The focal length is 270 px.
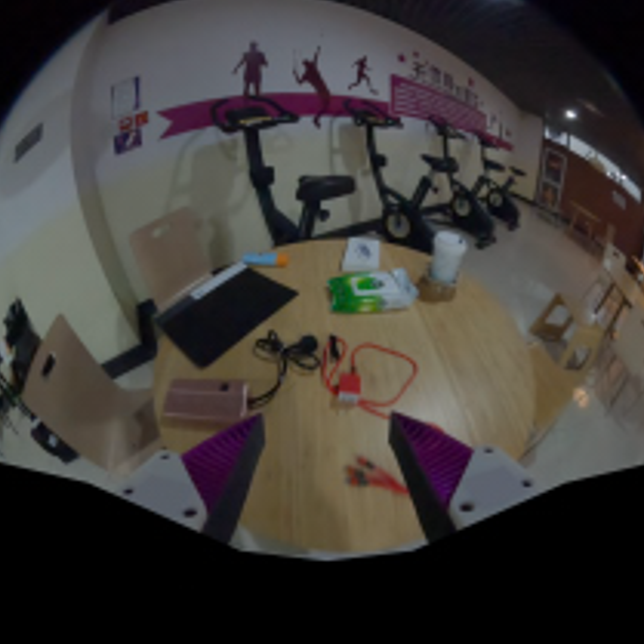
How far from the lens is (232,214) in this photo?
1.916 m

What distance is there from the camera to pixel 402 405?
0.450 m

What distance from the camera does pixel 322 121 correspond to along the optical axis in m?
1.825

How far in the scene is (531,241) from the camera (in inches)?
124.49

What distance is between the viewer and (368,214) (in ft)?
9.064

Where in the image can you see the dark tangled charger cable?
(300, 362)

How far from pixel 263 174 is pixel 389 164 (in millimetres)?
1749

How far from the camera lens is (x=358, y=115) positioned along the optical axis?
1654mm

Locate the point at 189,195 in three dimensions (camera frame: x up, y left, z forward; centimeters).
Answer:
(90.5, 96.2, 161.9)

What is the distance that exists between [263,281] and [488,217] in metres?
2.950

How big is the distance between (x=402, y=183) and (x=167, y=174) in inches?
98.34

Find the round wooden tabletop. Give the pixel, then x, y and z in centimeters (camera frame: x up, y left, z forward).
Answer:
(445, 358), at (-7.9, -25.8, 52.2)

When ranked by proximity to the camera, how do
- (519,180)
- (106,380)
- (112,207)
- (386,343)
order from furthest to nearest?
1. (519,180)
2. (112,207)
3. (106,380)
4. (386,343)

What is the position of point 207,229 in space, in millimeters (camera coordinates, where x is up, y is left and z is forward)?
(709, 884, 1867)

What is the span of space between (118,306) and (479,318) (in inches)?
68.29

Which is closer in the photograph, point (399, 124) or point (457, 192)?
point (399, 124)

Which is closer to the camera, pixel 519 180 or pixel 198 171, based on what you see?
pixel 198 171

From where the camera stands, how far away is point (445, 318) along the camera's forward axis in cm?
61.5

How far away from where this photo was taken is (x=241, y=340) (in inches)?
22.62
